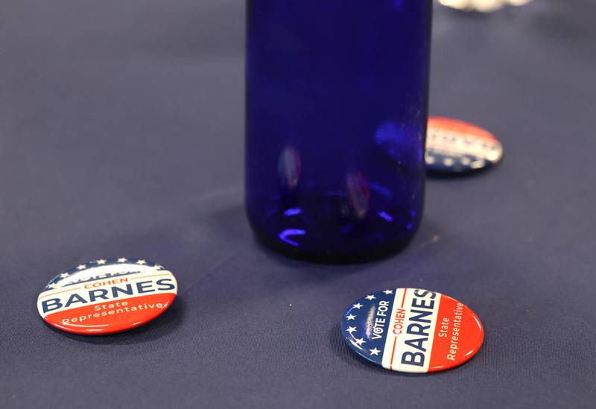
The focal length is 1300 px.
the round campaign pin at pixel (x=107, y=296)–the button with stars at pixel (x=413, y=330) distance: 12.1 centimeters.
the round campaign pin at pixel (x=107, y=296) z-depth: 51.5 centimeters.
